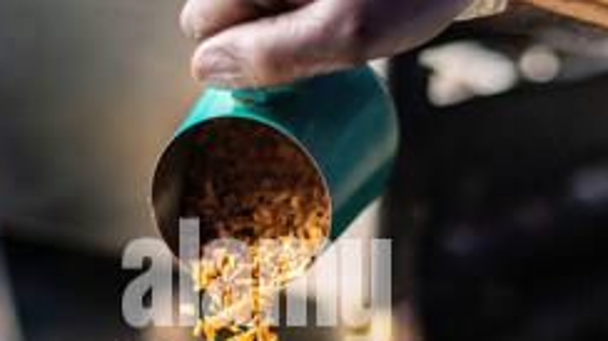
How long is the metal cup, as best you can tell? In m, please. About 0.102m
What gripper opening do I need for the metal cup? In m, please. About 0.068m
what is distance of the metal cup to the camera
In m, please. About 0.876m
